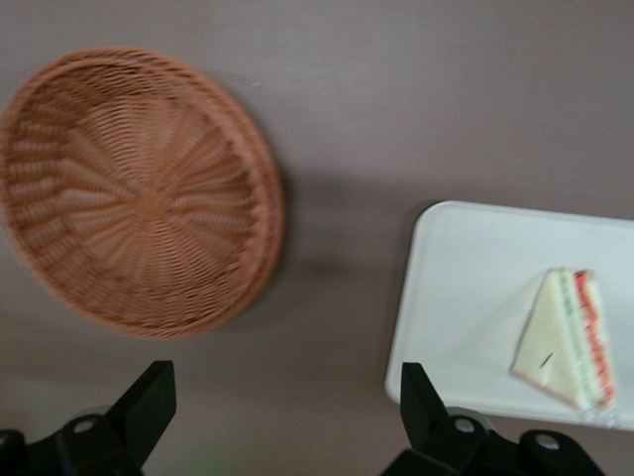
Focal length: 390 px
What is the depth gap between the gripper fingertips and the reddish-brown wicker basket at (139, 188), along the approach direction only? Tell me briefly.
It's 0.270 m.
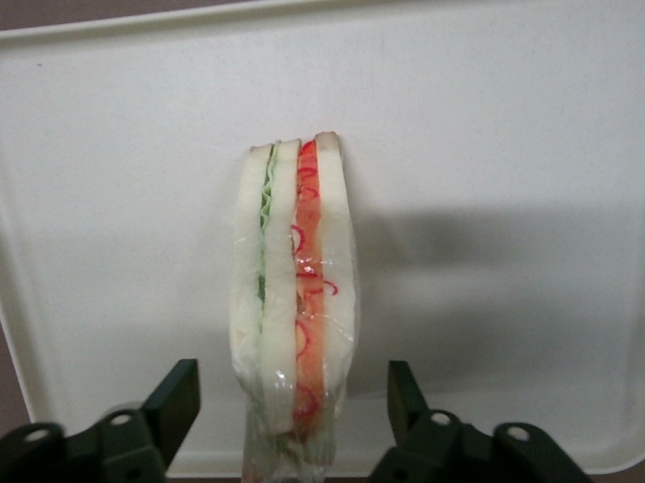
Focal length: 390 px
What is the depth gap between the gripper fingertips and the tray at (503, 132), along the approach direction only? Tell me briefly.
It's 0.048 m.
